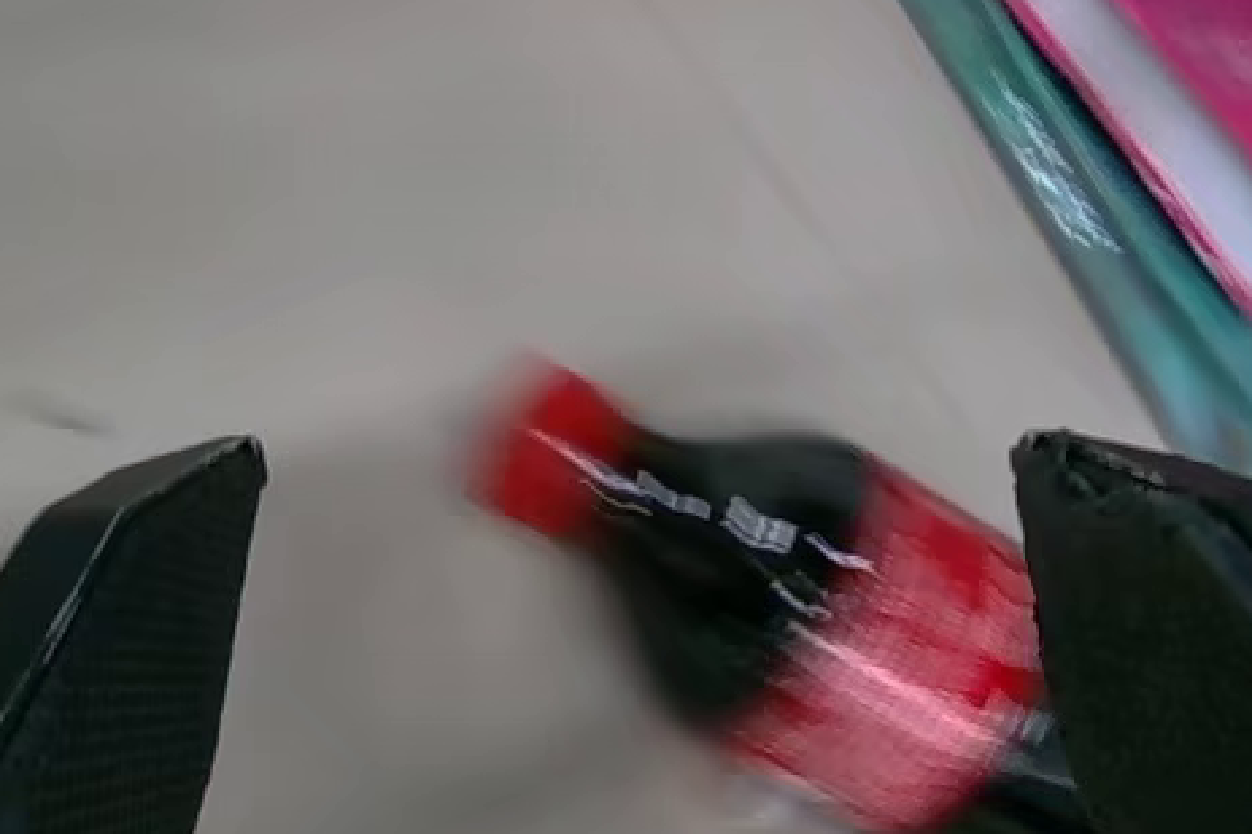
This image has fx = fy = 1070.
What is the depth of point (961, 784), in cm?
17.3
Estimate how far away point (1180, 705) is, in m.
0.073
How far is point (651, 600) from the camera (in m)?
0.182
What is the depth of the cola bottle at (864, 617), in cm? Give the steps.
True size ≈ 5.7 cm
Edges: (769, 777), (937, 497)
Size in the image = √((937 - 769)² + (777 - 497)²) = 327 px
Depth = focal length · true size / size in the image = 1070 · 5.7 / 327 = 18.7 cm
